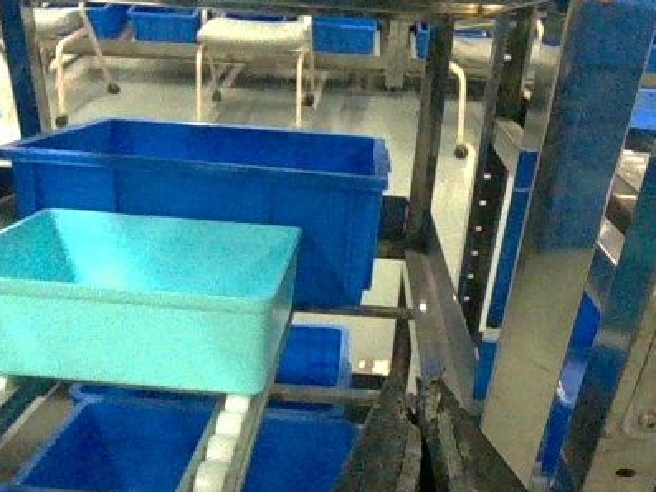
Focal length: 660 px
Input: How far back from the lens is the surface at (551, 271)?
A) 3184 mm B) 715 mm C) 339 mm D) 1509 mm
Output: C
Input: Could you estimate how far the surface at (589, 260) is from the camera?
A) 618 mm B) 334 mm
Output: B
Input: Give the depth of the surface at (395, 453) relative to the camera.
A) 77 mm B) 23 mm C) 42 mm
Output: A
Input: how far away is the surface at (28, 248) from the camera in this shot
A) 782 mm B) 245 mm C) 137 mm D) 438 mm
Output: A
